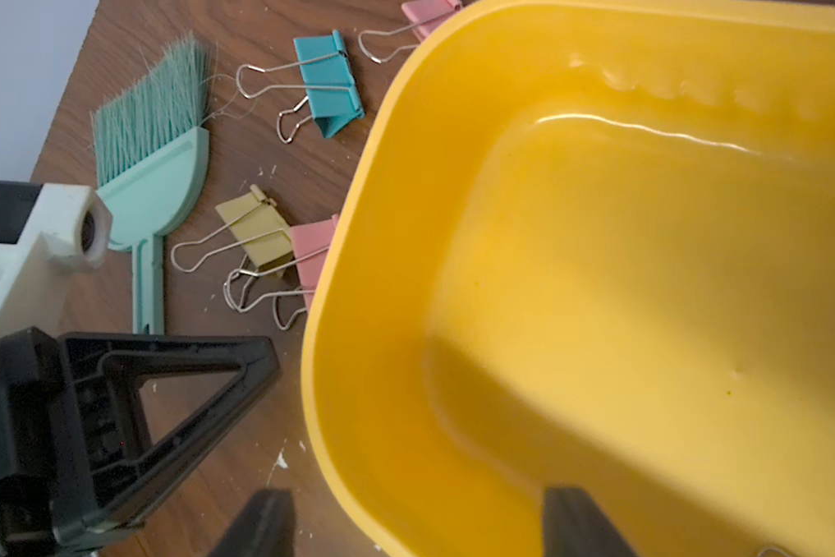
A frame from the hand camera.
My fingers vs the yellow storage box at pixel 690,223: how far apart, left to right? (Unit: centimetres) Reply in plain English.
Maybe 10.4 centimetres to the right.
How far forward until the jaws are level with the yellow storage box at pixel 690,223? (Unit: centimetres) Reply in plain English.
About 11.0 centimetres, forward only.
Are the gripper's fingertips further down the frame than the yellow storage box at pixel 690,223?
Yes.
